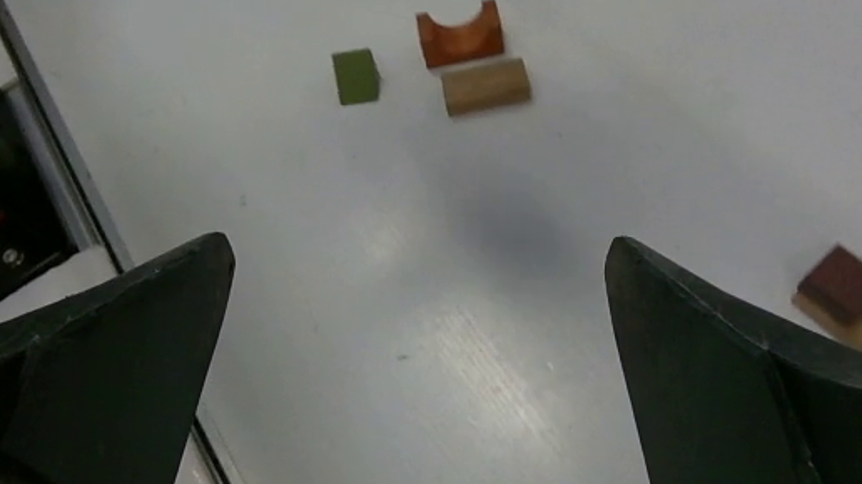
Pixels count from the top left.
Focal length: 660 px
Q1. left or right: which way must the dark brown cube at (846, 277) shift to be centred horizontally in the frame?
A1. left

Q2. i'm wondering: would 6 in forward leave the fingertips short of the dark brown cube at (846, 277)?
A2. no

